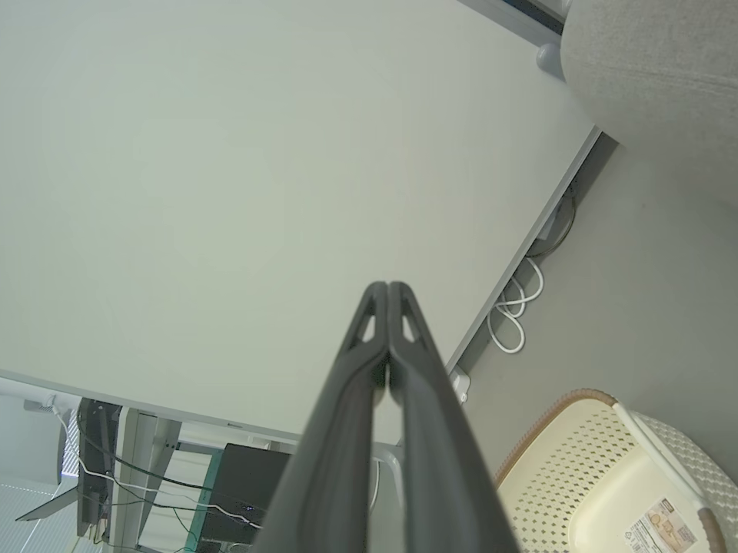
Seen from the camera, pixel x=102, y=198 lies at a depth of 25.1 inches.
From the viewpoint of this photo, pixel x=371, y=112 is 23.7 inches away.
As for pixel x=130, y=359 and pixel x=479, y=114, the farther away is pixel x=130, y=359.
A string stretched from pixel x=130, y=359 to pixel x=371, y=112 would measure 27.3 inches.
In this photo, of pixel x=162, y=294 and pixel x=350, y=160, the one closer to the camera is pixel x=350, y=160.
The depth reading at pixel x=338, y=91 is 23.0 inches.
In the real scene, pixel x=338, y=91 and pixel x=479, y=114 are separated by 9.2 inches, point to point.
